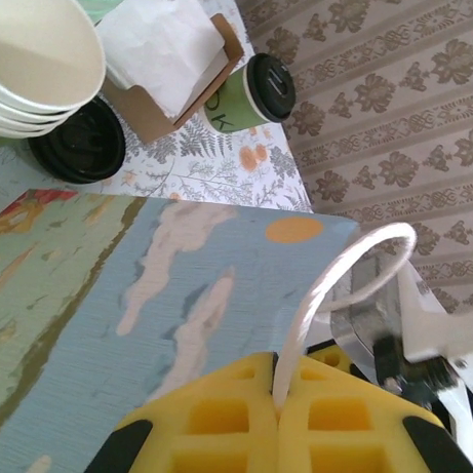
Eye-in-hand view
Between the black lid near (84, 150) and the cup, which has the smaller pixel column number, counting from the image's left edge: the black lid or the cup?
the black lid
If you number the objects in this photo along a horizontal line so that the cup gets a smaller number than the black lid, do you start counting from the left or right?
right
